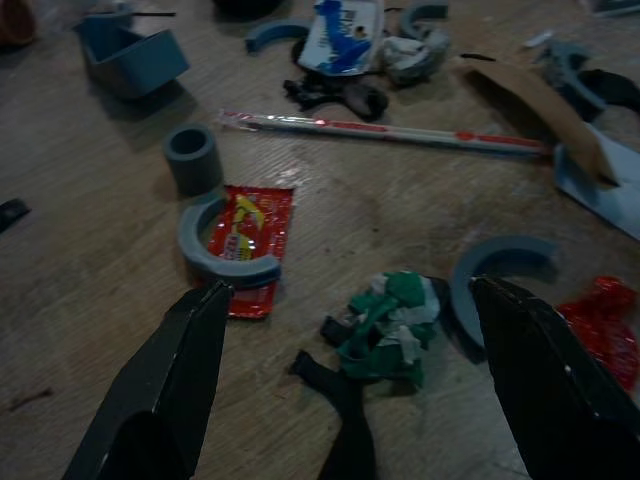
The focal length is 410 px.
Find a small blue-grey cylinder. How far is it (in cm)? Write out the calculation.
Position in the image: (190, 147)
Edge pixels: (170, 166), (217, 151)
Apparent size = √((217 - 170)² + (166 - 151)²) = 49 px
Physical size ≈ 2.5 cm
Depth = focal length · physical size / apparent size = 410 · 2.5 / 49 = 20.9 cm
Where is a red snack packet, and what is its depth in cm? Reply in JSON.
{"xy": [252, 225], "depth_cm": 20.7}
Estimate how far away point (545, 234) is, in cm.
20.1
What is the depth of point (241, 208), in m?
0.211
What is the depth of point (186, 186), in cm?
22.4
